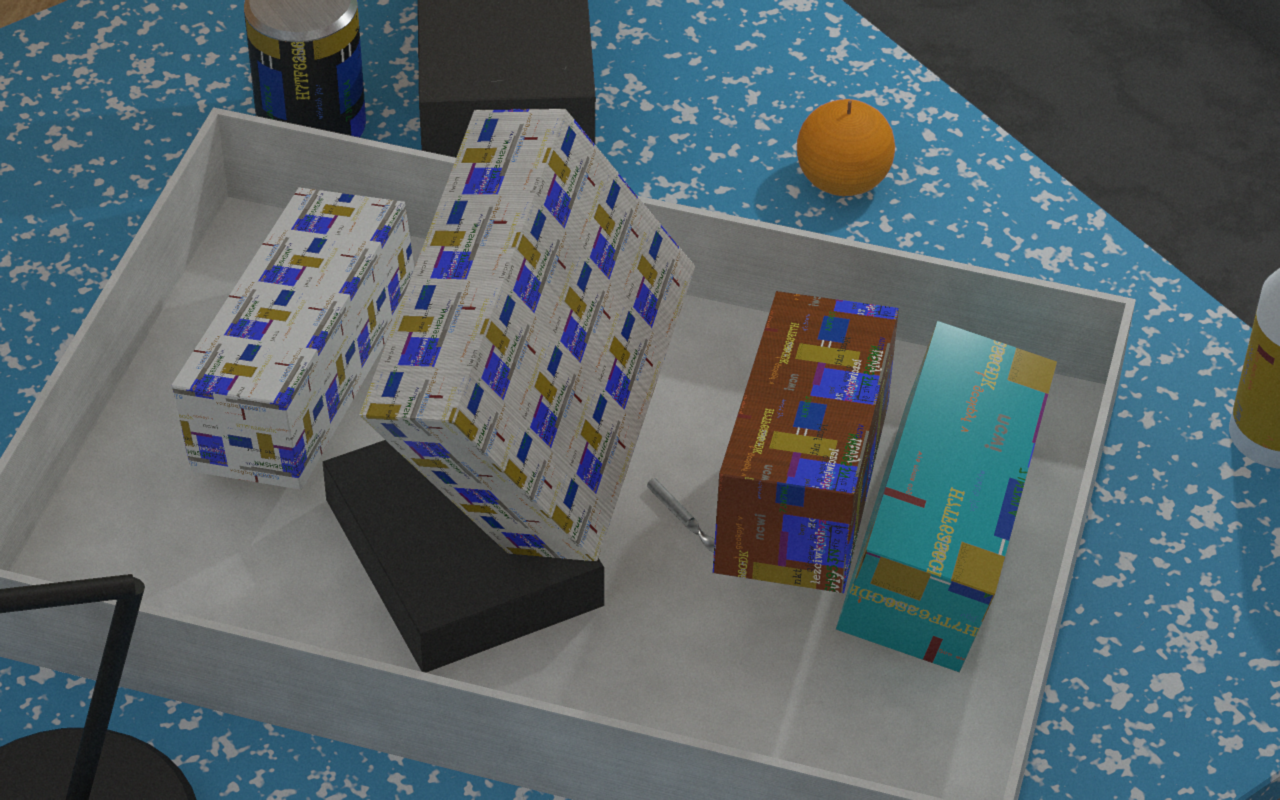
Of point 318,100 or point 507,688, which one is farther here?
point 318,100

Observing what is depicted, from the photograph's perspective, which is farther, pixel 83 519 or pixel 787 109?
pixel 787 109

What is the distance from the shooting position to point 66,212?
6.118ft

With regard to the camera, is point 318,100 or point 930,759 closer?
point 930,759

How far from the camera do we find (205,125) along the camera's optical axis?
1813 mm

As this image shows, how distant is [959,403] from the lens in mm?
1639

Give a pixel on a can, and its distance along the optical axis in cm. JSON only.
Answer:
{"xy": [307, 63], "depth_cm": 183.8}

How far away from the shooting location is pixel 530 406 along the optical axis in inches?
59.93

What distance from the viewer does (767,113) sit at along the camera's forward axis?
1943mm

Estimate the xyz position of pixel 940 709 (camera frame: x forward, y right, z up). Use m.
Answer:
(1.590, 0.169, -0.174)

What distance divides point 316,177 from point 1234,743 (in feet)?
2.256

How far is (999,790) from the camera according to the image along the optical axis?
61.12 inches

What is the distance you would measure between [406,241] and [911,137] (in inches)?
14.70

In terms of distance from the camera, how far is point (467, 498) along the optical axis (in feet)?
5.105

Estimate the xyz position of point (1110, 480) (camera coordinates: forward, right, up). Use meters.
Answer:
(1.715, 0.285, -0.049)

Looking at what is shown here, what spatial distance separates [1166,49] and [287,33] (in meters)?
1.507

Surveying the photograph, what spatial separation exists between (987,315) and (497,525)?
1.192 feet

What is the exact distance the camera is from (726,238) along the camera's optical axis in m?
1.770
